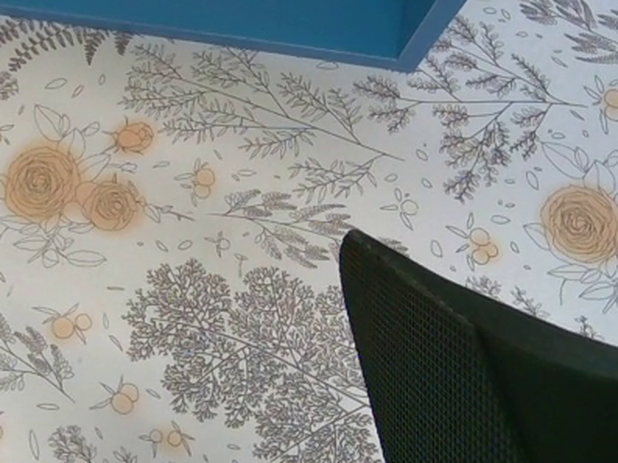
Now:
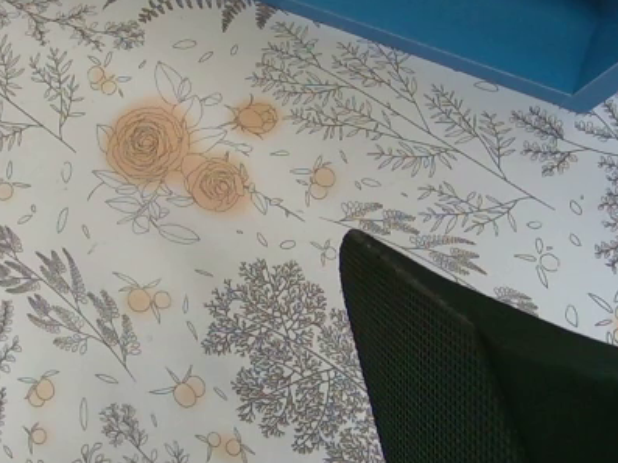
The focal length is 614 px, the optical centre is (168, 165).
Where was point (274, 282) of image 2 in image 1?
[180, 282]
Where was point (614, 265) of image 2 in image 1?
[461, 197]
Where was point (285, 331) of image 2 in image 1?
[199, 323]
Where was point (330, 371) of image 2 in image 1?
[245, 349]
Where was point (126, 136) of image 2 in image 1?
[20, 180]
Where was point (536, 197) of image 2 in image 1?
[387, 153]
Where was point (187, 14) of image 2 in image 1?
[53, 55]
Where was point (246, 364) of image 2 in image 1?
[170, 361]
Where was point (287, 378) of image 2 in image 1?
[208, 364]
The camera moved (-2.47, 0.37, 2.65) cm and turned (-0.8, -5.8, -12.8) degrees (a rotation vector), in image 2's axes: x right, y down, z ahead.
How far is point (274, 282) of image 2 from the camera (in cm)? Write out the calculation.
Match in image 1: (180, 282)
Lens distortion: small
With the camera's turn undone = (180, 282) rotated by (0.8, 5.8, 12.8) degrees = (216, 280)
Shift in x = 216 − 274 = -58 px
Pixels from centre = 216 − 168 = 48 px
Depth = (focal length × move right − pixels from centre × move ahead) / shift = (614 × (-2.47) − 48 × 2.65) / (-58) = (-1516.58 − 127.2) / (-58) = -1643.78 / (-58) = 28.3 cm
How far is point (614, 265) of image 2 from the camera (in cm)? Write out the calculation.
Match in image 1: (461, 197)
Lens distortion: too large to triangulate
Estimated depth ≈ 27.1 cm
